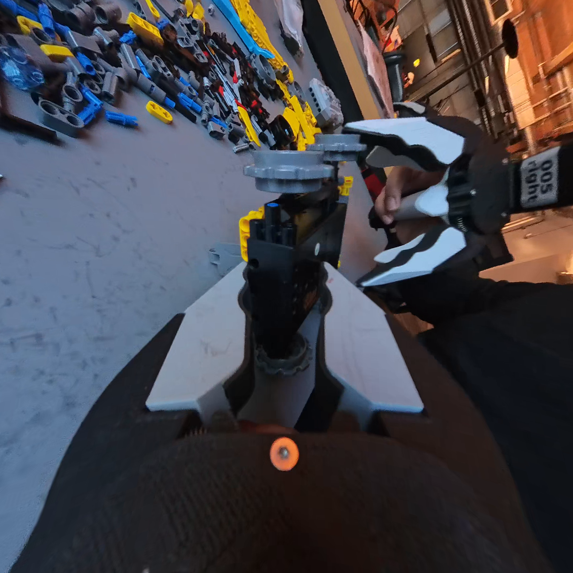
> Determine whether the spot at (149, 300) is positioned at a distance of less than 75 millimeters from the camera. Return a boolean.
false
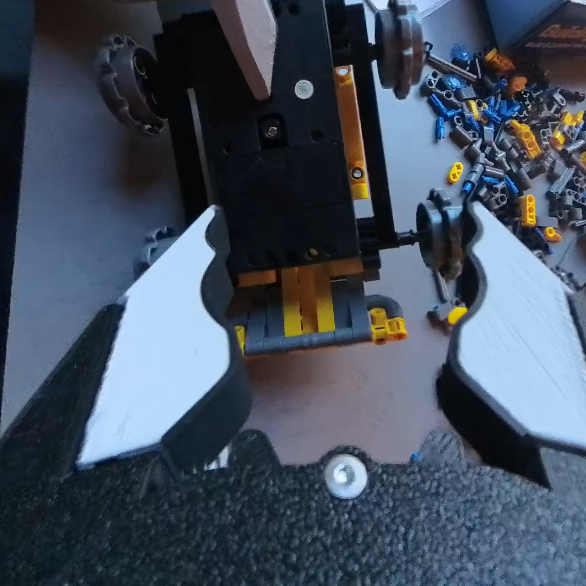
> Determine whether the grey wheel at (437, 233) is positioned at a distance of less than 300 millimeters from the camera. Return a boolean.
true
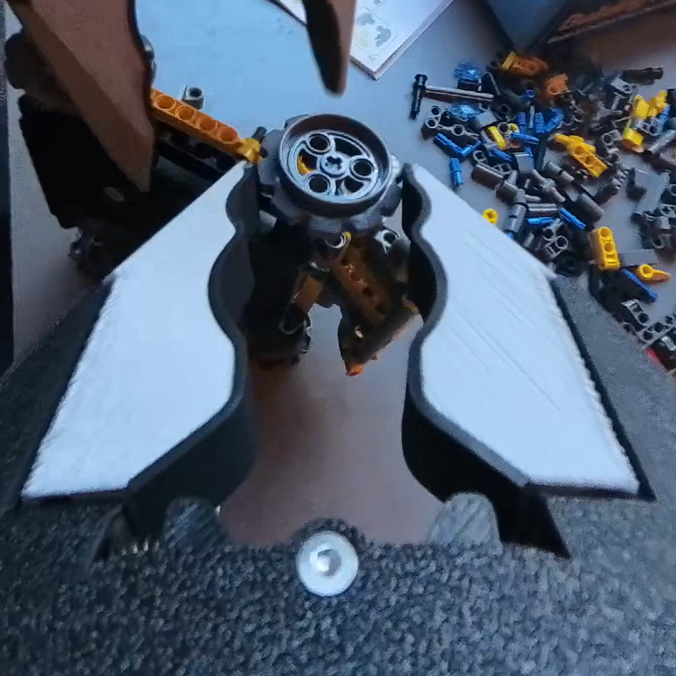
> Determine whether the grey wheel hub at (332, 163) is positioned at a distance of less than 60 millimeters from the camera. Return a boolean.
false
